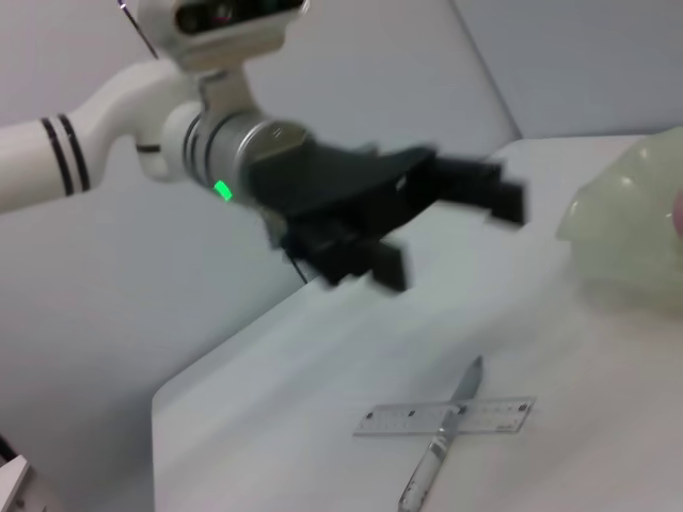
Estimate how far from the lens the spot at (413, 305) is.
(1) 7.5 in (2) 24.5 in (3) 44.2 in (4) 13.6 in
(2)
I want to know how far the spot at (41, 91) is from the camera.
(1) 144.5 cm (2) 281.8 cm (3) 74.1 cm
(3)
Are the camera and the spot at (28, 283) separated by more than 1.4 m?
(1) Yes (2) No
(2)
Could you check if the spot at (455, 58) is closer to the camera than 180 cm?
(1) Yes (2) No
(1)
